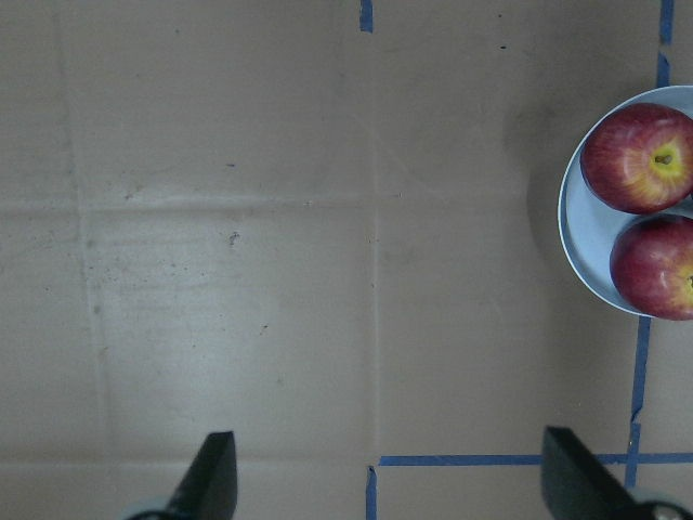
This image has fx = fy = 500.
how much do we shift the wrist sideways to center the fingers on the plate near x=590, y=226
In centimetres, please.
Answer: 18.0 centimetres to the right
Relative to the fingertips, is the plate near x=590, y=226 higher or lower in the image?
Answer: higher
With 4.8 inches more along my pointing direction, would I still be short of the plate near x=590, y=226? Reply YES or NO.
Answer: YES
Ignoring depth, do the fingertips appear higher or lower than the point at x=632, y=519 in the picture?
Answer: higher
